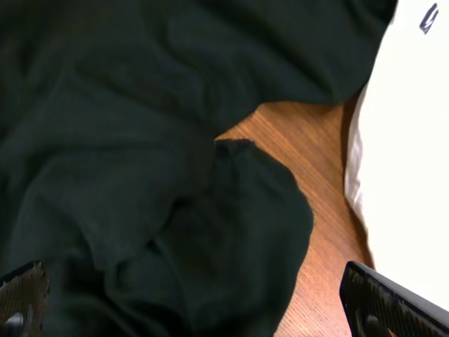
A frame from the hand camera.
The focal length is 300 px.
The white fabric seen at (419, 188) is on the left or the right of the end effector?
Right

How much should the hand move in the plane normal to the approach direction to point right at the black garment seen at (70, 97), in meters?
Left by 0.068 m / up by 0.035 m

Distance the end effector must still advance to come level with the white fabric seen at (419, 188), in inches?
5.8 in

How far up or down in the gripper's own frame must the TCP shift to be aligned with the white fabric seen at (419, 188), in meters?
Down by 0.052 m

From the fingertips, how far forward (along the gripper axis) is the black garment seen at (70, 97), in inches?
3.7 in

